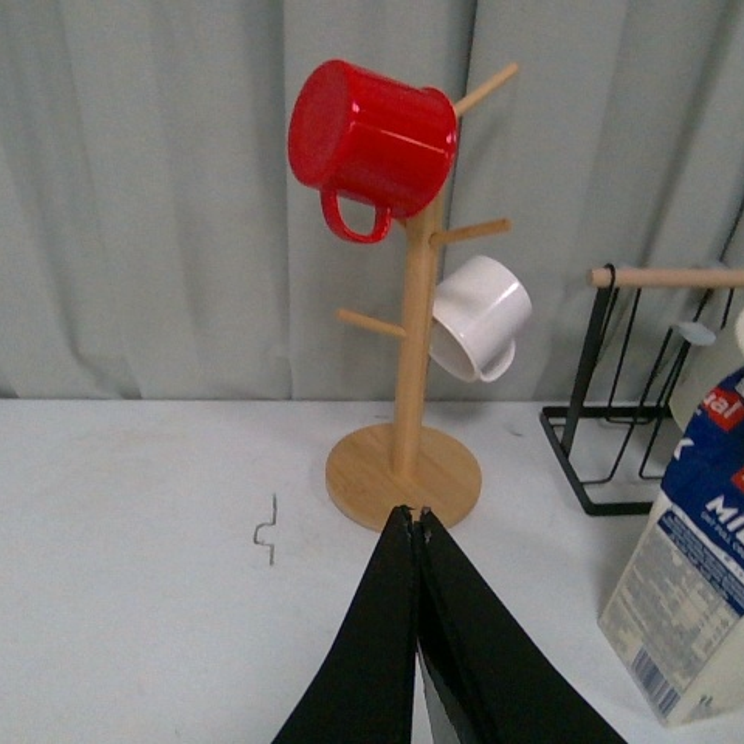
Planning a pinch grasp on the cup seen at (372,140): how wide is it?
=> Maybe 93 mm.
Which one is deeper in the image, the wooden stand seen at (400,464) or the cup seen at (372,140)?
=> That would be the wooden stand.
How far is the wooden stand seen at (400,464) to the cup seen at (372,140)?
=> I get 255 mm.
